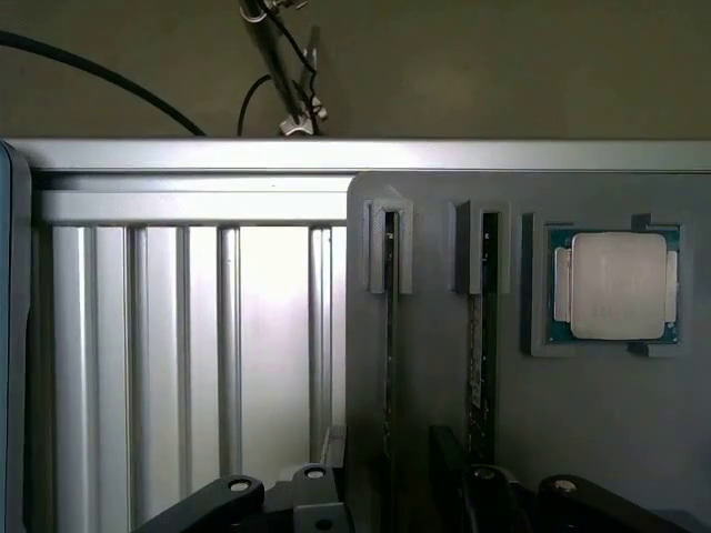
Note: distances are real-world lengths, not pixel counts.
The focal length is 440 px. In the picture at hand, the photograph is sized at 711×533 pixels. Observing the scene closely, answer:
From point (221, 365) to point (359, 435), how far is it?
0.068 m

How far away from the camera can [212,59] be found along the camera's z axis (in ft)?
3.450

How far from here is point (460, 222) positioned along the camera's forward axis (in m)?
0.172

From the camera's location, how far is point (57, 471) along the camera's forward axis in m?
0.191

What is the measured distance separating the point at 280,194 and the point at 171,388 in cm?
9.8

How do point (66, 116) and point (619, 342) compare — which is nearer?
point (619, 342)

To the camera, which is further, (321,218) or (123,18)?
(123,18)

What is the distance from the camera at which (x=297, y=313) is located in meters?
0.193

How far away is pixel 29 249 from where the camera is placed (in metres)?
0.175

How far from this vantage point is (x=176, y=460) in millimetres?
193

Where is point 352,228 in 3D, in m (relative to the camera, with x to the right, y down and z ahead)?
(-0.001, -0.018, 0.178)

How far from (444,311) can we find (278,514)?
0.112m

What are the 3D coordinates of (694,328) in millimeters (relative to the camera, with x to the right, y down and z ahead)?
(144, 24, 183)

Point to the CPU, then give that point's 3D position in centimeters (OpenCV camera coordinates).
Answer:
[616,282], at (10.2, 0.4, 16.9)

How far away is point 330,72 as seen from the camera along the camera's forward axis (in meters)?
1.042

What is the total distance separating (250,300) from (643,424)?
17.7 cm

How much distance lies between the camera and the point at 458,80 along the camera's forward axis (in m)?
1.051
